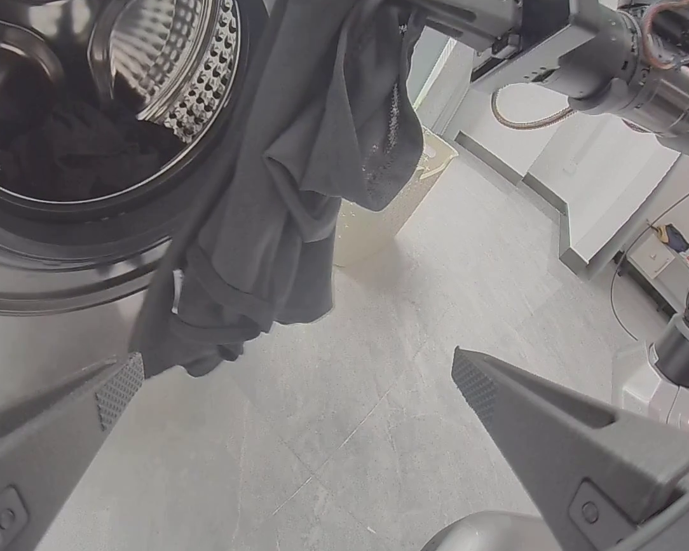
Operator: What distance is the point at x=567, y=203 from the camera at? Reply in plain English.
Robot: The depth of the point at x=567, y=203 is 211.8 centimetres.
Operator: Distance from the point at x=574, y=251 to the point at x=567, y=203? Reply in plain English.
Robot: As the crow flies, the point at x=567, y=203 to the point at x=574, y=251 is 71.3 centimetres.
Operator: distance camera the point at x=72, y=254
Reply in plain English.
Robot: Looking through the camera, the point at x=72, y=254 is about 25.1 centimetres away.
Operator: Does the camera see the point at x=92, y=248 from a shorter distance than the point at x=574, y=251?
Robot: Yes
